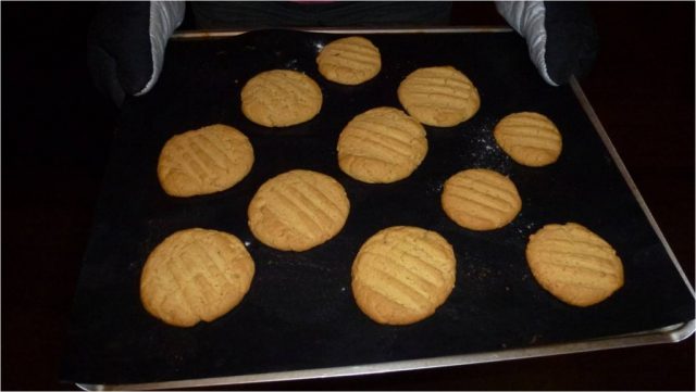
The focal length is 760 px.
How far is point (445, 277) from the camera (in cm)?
48.5
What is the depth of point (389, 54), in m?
0.604
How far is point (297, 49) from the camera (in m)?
0.606
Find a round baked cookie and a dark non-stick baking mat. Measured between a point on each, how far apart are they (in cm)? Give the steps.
Round baked cookie: at (196, 277), depth: about 48.9 cm
Dark non-stick baking mat: at (318, 278), depth: about 48.7 cm
Offset across the image: about 7.9 cm
Depth offset = 48.9 - 48.7 = 0.2 cm
Distance = sqrt(offset across the image^2 + depth offset^2) = sqrt(7.9^2 + 0.2^2) = 7.9 cm
